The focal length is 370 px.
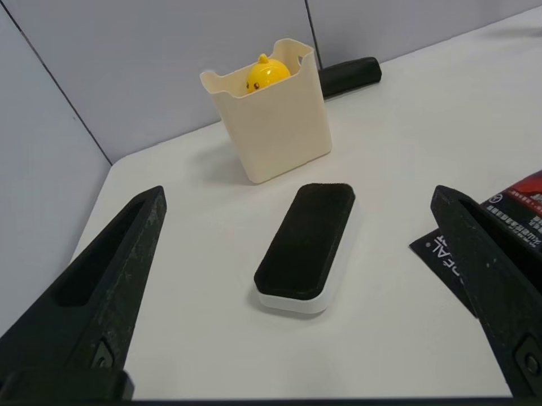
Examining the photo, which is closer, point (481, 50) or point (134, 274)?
point (134, 274)

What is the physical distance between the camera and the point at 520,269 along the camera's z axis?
0.088 meters

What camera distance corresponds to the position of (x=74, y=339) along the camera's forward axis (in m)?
0.066

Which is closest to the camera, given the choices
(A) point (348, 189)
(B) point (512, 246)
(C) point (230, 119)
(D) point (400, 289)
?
(B) point (512, 246)

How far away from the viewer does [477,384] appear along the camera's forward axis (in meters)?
0.206

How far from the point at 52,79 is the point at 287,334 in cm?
54.2

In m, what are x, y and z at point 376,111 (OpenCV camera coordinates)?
(0.142, -0.122, 0.488)

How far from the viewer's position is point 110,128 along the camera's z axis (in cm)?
62.4

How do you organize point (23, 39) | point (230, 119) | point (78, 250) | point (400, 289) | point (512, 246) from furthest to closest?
point (23, 39)
point (78, 250)
point (230, 119)
point (400, 289)
point (512, 246)

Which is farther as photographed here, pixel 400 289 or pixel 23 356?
pixel 400 289

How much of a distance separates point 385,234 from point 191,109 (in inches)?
16.95

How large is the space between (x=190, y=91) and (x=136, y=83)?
0.283 feet

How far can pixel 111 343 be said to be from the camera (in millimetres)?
78

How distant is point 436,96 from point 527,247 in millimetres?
439

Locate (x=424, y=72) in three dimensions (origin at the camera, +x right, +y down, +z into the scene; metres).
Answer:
(0.226, -0.192, 0.535)

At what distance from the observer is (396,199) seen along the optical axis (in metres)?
0.346

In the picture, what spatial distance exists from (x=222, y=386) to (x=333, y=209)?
16.3cm

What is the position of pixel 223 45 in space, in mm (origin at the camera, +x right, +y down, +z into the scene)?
(-74, -246, 569)

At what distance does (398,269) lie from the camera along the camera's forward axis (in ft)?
0.931

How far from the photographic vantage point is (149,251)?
0.340ft

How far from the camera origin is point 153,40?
1.809ft

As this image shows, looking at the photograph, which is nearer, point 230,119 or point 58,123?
point 230,119

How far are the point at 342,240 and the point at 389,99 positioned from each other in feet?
0.956
